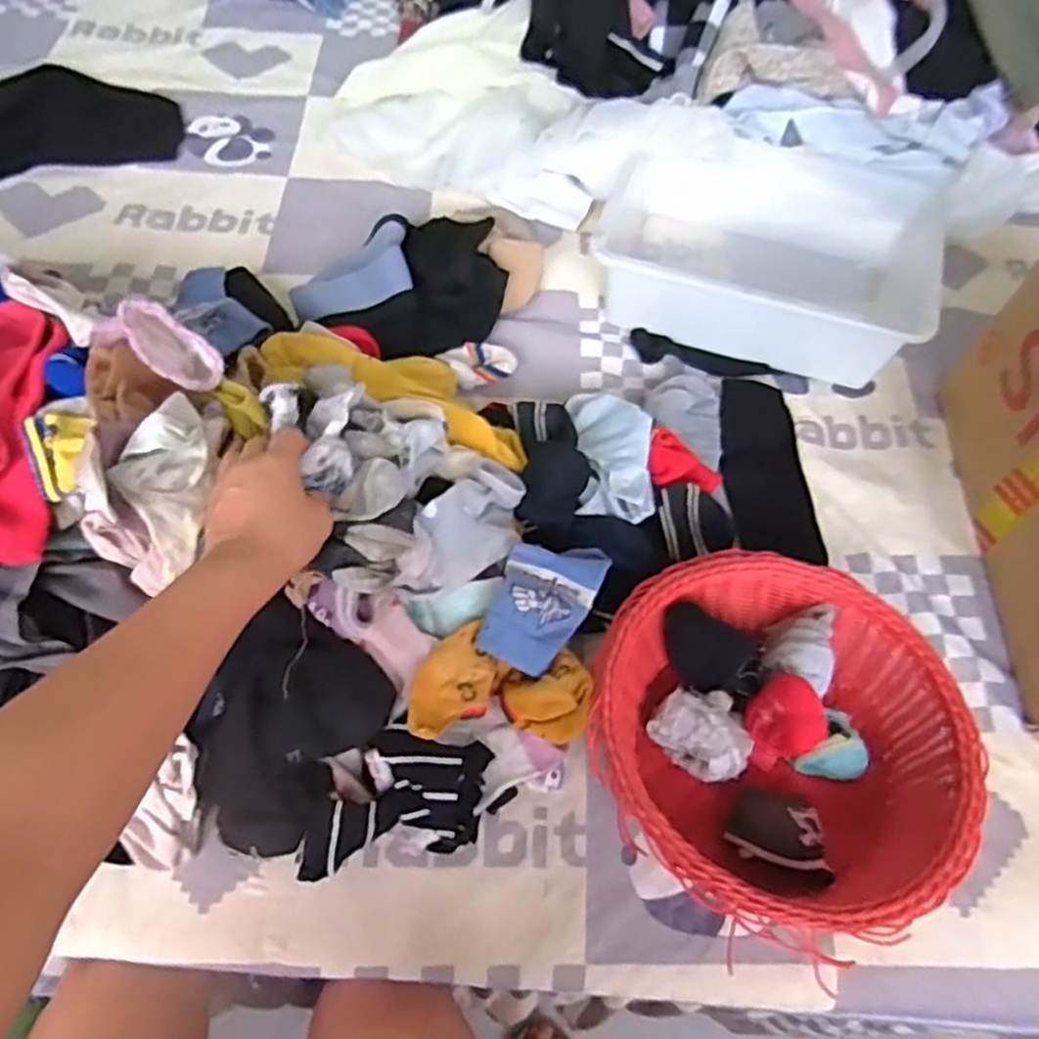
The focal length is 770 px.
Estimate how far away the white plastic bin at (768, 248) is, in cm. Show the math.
Opposite edges: (597, 221), (942, 294)
Actual size ≈ 41.7 cm
Size in the image = sqrt((942 - 597)^2 + (294 - 221)^2) = 353 px
Distance = focal length * actual size / size in the image = 770 * 41.7 / 353 = 91.0 cm
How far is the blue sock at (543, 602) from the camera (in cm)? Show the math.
Opposite edges: (582, 549), (526, 676)
Actual size ≈ 10.9 cm
Size in the image = sqrt((582 - 526)^2 + (676 - 549)^2) = 139 px
Distance = focal length * actual size / size in the image = 770 * 10.9 / 139 = 60.4 cm
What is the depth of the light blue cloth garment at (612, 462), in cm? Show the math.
Opposite edges: (609, 394), (612, 516)
Actual size ≈ 11.6 cm
Size in the image = sqrt((612 - 609)^2 + (516 - 394)^2) = 122 px
Distance = focal length * actual size / size in the image = 770 * 11.6 / 122 = 73.2 cm
